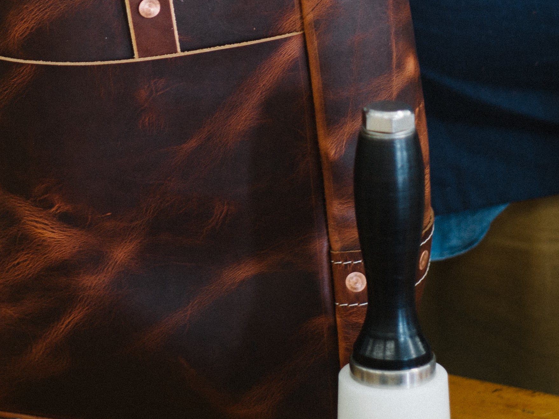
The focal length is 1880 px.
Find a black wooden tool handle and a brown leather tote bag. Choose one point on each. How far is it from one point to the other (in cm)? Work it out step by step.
Black wooden tool handle: pixel (389, 250), depth ≈ 110.6 cm
Brown leather tote bag: pixel (86, 75), depth ≈ 118.6 cm
Difference across the image ≈ 20.4 cm
Depth difference = 118.6 - 110.6 = 8.0 cm
Distance = √(difference across the image² + depth difference²) = √(20.4² + 8.0²) = 21.9 cm
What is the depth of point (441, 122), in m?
1.396
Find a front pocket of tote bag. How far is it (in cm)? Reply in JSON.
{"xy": [72, 235], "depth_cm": 121.2}
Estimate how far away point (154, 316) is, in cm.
121.8
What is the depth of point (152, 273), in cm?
121.2
